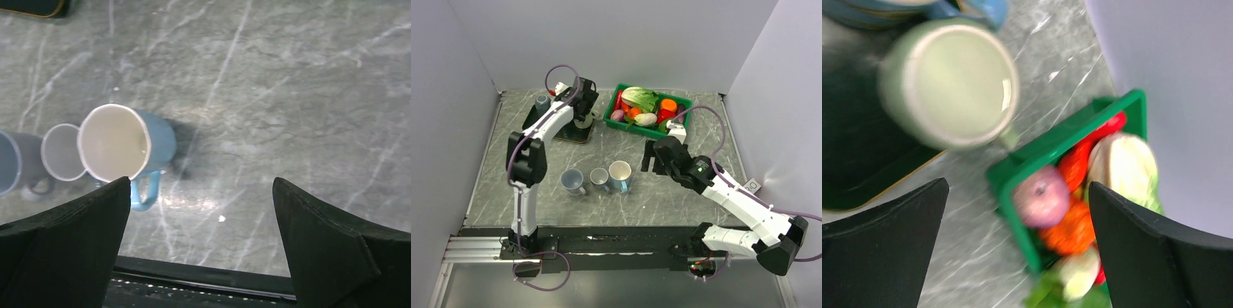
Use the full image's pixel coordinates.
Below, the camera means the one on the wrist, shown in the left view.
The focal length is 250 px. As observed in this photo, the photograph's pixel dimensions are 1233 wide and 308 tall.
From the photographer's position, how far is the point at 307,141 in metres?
0.32

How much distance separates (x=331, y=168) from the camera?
1.041 feet

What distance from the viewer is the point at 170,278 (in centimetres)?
37.4

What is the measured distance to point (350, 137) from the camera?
1.020 feet

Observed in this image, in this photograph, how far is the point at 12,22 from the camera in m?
0.41

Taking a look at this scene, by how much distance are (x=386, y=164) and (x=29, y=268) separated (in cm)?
35.4

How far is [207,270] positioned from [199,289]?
0.03 m

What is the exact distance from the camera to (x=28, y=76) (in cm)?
40.8

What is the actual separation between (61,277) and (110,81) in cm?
34.6

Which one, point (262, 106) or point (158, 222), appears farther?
point (158, 222)

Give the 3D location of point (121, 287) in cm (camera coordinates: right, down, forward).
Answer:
(-13.8, 21.0, 38.9)

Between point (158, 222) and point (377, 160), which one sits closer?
point (377, 160)

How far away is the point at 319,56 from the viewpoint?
31.4 centimetres

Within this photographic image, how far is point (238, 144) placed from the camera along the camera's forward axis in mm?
341

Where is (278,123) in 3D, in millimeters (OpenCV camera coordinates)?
(89, -38, 328)

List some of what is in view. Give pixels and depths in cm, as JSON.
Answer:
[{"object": "black rail", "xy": [192, 276], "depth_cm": 36.6}]

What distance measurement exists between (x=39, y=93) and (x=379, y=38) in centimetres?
49.1

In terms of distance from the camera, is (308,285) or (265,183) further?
(265,183)
